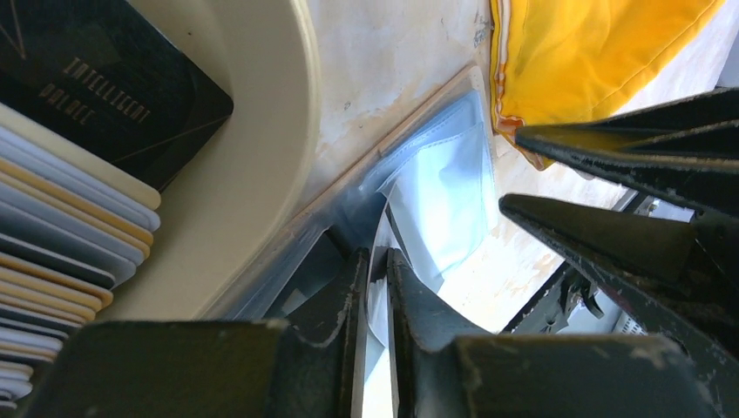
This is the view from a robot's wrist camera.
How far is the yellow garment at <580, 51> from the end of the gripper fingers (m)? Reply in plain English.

Approximately 0.150 metres.

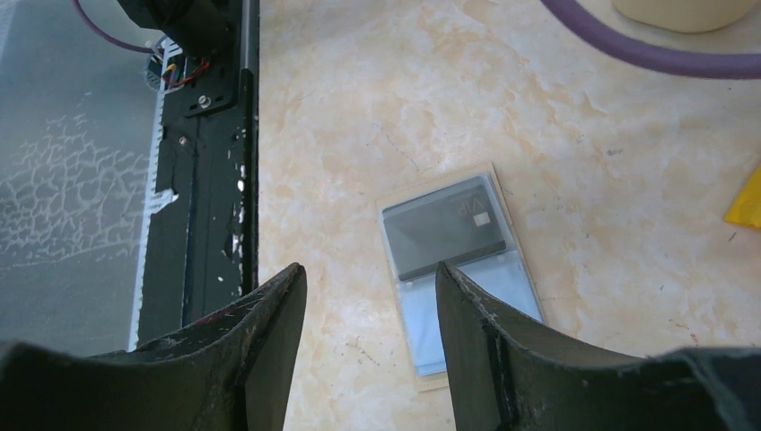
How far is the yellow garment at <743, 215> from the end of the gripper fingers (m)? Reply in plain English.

Approximately 0.250 metres.

